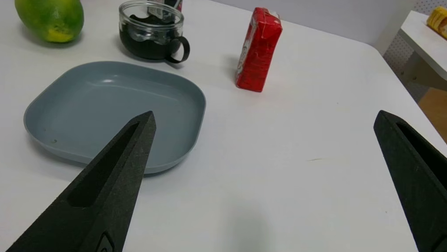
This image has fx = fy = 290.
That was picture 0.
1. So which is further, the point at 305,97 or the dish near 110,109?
The point at 305,97.
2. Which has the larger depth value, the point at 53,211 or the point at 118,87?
The point at 118,87.
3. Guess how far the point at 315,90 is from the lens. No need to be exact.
403 mm.
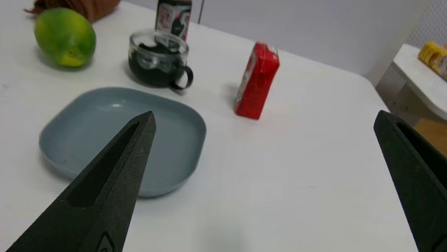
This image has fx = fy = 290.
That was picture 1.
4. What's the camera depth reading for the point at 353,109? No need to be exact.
495 mm.
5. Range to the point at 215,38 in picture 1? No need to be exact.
594 mm.
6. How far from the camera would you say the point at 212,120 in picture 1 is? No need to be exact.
362 mm.
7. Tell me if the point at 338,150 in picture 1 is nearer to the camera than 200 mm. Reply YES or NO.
NO.
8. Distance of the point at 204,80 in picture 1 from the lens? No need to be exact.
442 mm.
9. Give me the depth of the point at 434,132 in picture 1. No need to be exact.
2250 mm.
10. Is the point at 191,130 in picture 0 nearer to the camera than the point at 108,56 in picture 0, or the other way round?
The point at 191,130 in picture 0.
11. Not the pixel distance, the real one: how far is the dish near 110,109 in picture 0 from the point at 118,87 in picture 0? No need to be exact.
35 mm.
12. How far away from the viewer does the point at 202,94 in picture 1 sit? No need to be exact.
407 mm.
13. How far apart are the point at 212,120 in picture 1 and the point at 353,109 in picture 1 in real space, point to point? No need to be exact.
279 mm.
